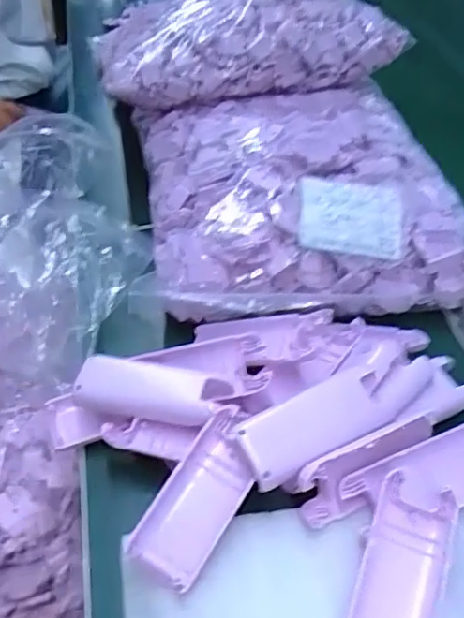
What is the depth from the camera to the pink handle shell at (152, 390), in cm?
41.4
